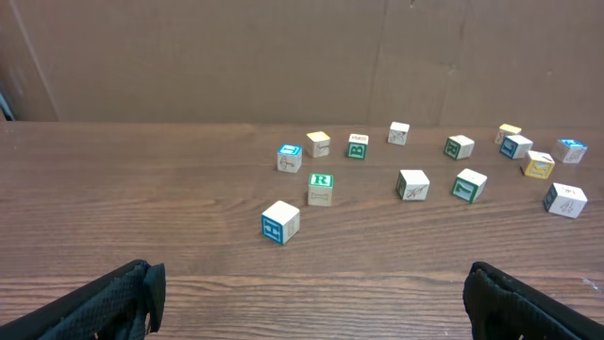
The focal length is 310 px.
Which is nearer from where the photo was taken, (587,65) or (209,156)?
(209,156)

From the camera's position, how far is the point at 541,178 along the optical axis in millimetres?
465

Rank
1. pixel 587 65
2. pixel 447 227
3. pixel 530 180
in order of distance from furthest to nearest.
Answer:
pixel 587 65 → pixel 530 180 → pixel 447 227

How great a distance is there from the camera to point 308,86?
1.947 feet

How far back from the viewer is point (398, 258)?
32.0cm

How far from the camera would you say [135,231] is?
1.119ft

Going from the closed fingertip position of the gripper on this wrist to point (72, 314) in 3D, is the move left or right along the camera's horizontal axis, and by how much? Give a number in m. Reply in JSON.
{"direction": "left", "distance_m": 0.047}

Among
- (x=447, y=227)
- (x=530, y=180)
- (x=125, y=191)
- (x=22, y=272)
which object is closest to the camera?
(x=22, y=272)

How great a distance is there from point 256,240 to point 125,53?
0.47 m

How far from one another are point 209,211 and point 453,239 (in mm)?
288

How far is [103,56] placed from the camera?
576 millimetres

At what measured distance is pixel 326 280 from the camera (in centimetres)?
29.5

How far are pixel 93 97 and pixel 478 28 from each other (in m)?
0.75

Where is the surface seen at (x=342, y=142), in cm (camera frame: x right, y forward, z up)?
(7.1, 55.4, 5.1)

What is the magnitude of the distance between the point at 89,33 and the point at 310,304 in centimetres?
61.5

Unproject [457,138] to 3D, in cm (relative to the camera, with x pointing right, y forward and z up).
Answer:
(25.6, 50.6, 5.4)

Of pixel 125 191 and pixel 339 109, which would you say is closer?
pixel 125 191

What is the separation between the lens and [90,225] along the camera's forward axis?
0.35 metres

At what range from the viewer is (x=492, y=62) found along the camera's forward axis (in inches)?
22.61

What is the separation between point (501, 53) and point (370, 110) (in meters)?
0.26

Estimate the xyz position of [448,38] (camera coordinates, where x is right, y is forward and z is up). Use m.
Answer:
(0.263, 0.550, 0.239)

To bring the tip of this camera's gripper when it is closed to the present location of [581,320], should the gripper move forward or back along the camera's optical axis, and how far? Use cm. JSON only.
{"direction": "back", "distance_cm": 3.4}

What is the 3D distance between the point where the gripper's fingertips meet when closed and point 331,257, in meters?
0.23

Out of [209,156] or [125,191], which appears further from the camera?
[209,156]

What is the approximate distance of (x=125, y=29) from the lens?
54.9 cm

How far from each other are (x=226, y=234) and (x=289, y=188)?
11.4 centimetres

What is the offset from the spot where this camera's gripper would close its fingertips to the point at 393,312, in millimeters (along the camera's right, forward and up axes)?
(80, 172, -90)
